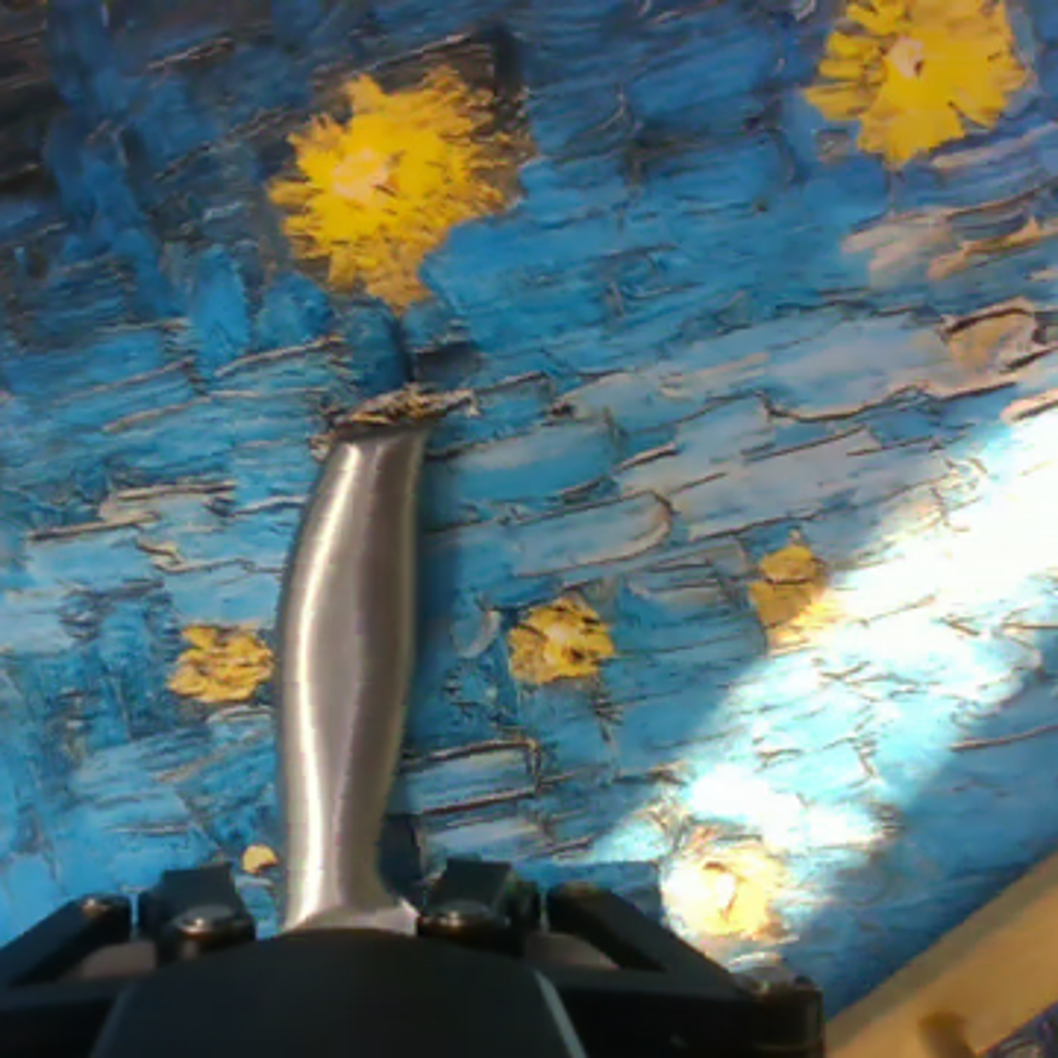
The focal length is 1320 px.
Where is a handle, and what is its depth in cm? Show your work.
Location: (351, 648)
Endpoints: (279, 675), (411, 678)
Span in the image = √((411 − 279)² + (678 − 675)²) = 132 px
Actual span ≈ 3.0 cm
Depth = focal length × actual span / span in the image = 1320 × 3.0 / 132 = 30.0 cm
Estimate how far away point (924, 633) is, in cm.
30.9
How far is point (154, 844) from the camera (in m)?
0.320
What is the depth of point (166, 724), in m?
0.318
